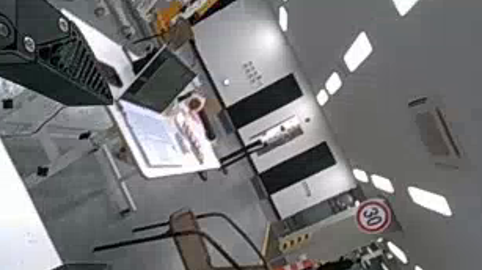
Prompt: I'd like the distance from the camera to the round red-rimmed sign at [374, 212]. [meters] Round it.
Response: 4.58

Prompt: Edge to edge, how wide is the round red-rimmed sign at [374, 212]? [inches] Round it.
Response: 18

